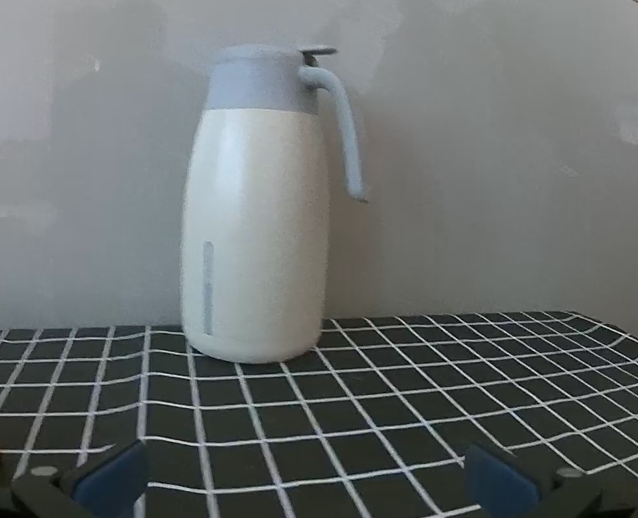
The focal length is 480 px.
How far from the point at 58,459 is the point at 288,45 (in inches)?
17.29

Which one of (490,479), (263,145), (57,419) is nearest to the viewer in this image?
(490,479)

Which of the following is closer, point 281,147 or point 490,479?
point 490,479

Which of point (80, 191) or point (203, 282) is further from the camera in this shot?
point (80, 191)

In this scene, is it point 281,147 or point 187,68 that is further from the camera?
point 187,68

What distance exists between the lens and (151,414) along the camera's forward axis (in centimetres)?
29.9

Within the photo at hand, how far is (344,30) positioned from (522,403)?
0.42 m

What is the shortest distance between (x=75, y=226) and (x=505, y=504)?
472 millimetres

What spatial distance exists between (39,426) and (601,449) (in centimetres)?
39.8

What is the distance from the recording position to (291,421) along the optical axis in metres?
0.32

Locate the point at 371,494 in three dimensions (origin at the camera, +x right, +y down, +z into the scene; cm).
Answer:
(2.9, 12.9, 24.4)

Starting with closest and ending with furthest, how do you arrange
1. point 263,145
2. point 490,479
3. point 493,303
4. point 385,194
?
point 490,479
point 263,145
point 385,194
point 493,303

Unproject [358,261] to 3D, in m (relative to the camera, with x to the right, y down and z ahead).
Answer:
(0.044, 0.003, 0.544)

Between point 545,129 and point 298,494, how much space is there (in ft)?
1.83

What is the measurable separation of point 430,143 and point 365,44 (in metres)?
0.14

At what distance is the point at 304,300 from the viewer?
1.333ft

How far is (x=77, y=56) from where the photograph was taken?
42.4 cm

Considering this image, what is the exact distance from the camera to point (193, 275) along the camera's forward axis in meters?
0.40

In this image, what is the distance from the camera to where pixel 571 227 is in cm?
62.6

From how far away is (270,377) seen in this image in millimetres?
379

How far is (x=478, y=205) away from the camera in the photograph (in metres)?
0.58

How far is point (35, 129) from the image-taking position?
0.42 m

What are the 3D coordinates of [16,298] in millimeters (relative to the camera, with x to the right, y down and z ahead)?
(-321, 31, 444)
